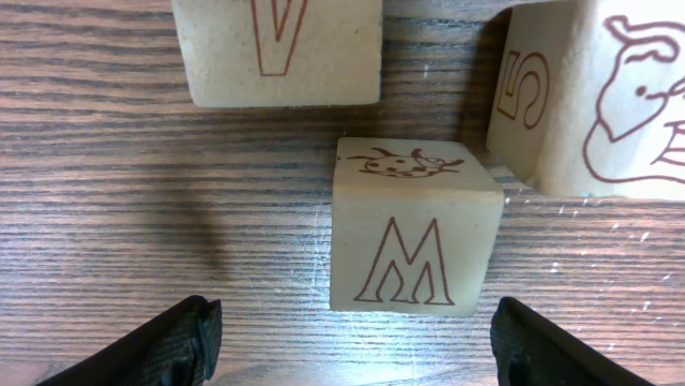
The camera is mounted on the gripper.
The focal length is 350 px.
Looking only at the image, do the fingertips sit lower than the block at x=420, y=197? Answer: Yes.
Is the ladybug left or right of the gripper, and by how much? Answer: 0.6 inches to the right or so.
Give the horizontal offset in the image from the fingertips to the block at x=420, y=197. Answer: 0.6 inches to the right, more or less.
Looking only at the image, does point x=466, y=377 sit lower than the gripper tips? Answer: Yes.
